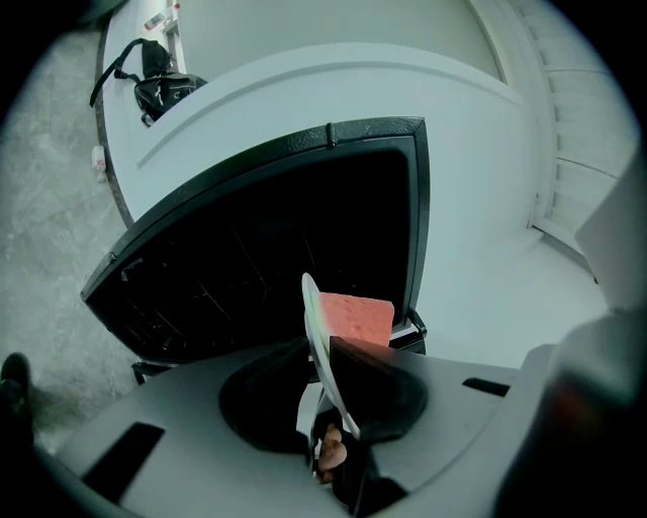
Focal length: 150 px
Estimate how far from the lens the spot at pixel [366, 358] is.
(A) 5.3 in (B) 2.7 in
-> (B) 2.7 in
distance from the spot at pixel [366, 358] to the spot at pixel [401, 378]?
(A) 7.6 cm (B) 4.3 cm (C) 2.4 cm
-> (C) 2.4 cm
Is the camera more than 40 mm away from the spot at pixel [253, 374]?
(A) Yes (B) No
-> (A) Yes
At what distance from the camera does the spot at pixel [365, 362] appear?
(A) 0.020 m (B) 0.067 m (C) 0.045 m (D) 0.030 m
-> (B) 0.067 m
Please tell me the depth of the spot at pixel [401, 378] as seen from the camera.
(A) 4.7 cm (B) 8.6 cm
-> (A) 4.7 cm
